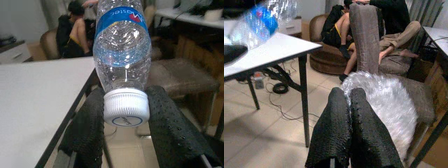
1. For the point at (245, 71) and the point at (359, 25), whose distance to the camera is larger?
point at (359, 25)
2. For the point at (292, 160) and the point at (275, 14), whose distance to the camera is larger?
point at (292, 160)
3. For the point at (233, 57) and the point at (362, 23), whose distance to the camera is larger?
point at (362, 23)
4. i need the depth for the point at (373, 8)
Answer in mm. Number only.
879
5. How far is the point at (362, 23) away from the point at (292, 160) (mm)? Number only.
891
